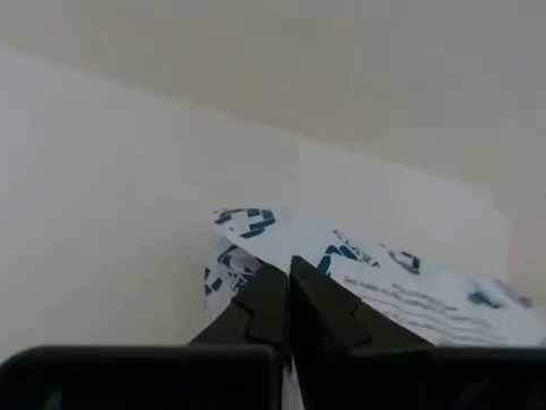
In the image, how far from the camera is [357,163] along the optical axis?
217 millimetres

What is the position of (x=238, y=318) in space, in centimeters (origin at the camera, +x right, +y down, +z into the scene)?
(-0.6, 2.1, 6.6)

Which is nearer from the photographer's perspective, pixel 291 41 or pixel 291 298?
pixel 291 298

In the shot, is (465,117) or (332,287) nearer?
(332,287)

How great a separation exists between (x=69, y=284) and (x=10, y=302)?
2.5 centimetres

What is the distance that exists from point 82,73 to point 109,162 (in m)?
0.052

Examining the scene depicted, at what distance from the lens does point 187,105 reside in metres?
0.196

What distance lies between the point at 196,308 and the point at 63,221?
75mm

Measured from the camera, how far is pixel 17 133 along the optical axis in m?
0.168

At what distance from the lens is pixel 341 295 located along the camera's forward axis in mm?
77

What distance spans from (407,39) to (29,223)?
0.828 ft

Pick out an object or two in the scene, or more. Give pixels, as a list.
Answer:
- white patterned packet (394, 289)

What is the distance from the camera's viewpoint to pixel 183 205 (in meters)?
0.182

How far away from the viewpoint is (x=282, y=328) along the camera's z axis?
0.064 m

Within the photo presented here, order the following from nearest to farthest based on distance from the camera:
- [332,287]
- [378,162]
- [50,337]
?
1. [332,287]
2. [50,337]
3. [378,162]

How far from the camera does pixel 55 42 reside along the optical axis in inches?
7.39

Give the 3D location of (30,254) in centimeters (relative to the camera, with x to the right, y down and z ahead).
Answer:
(-11.0, 2.2, 15.8)

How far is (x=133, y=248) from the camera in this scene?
17.0cm
